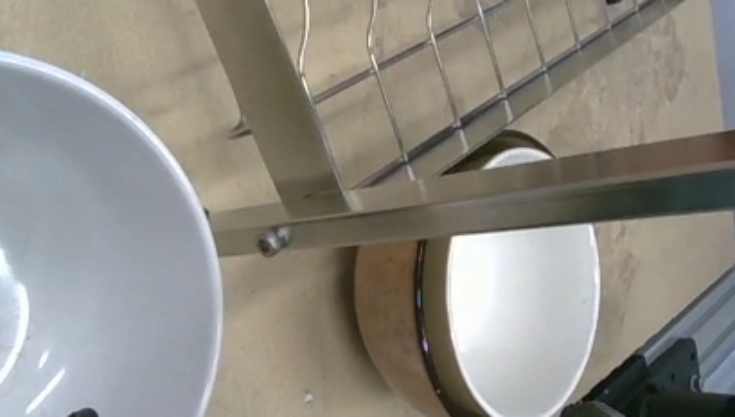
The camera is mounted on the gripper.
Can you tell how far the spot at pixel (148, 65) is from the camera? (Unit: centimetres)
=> About 28.2 centimetres from the camera.
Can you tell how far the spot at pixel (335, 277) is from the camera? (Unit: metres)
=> The depth is 0.341 metres.
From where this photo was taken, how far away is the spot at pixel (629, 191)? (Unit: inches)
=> The camera is 6.3 inches from the spot at pixel (629, 191).
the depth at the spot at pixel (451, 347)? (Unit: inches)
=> Estimated at 11.0 inches.
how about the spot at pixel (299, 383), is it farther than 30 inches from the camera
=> no
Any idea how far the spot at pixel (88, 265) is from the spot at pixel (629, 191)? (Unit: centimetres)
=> It comes to 12.8 centimetres.
